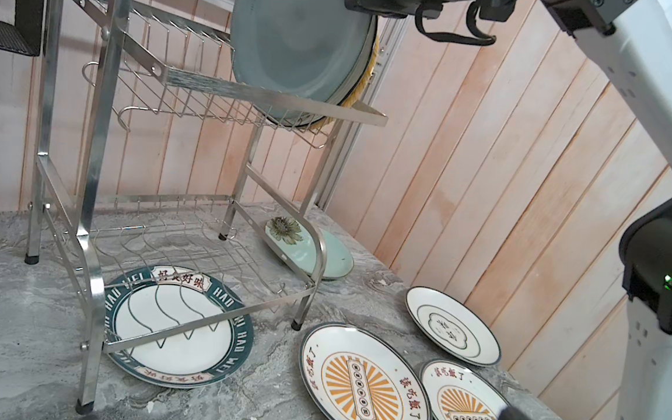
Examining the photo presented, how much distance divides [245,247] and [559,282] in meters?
0.61

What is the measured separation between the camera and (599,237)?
76.4 cm

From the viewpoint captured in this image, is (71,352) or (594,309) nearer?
(71,352)

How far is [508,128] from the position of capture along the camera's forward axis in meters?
0.85

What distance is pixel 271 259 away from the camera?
749 millimetres

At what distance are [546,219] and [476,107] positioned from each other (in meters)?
0.26

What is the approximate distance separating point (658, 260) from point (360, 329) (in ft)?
1.29

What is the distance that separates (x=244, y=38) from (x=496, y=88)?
0.58 m

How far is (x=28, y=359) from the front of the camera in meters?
0.38

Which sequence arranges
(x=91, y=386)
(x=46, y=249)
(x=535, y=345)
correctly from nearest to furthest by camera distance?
(x=91, y=386) < (x=46, y=249) < (x=535, y=345)

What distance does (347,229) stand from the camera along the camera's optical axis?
1.09m

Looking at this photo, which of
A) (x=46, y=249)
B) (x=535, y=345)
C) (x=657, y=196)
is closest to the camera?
(x=46, y=249)

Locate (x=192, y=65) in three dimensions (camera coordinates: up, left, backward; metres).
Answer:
(0.242, 0.261, -0.682)

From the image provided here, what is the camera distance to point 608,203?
0.76 m

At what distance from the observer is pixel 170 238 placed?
66.0cm

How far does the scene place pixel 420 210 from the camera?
96.7cm

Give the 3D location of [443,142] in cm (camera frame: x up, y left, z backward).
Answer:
(14.4, -23.9, -92.9)

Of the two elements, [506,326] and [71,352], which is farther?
[506,326]

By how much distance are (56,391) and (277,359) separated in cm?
26.3

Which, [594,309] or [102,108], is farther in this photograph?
[594,309]

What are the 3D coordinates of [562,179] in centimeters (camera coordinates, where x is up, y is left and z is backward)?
(5.3, -42.8, -79.7)

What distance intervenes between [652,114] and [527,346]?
63.0cm

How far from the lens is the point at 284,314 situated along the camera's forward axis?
2.065 feet
